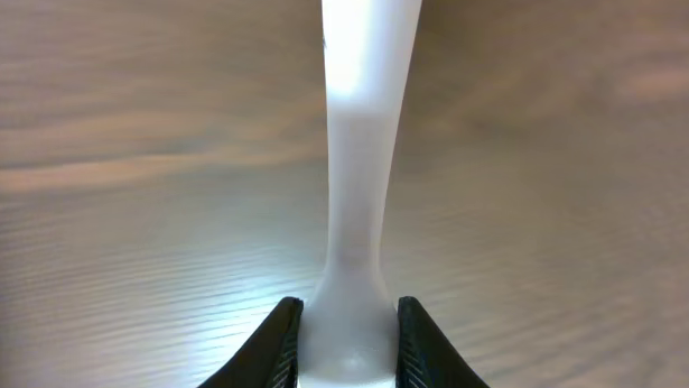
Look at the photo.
Query: does pixel <529, 131> sit closer to the lens than pixel <264, 336> does
Reply YES or NO.
Result: NO
Query: dist pixel <539, 151> to pixel <260, 134> in cm? Digits only.
Result: 16.7
Query: What's the z-distance of pixel <260, 134> from the camera in cm? Digits only.
Result: 22.0
Query: For this image, is pixel <579, 17> less than 30 centimetres away from the camera? Reply YES or NO.
Result: YES
Query: Work out how far pixel <169, 126> is from the camera's viewpoint. I need it in cm. Digits only.
Result: 22.2
Query: From pixel <264, 336>, how far is pixel <477, 227> in cm? Digits only.
Result: 17.5
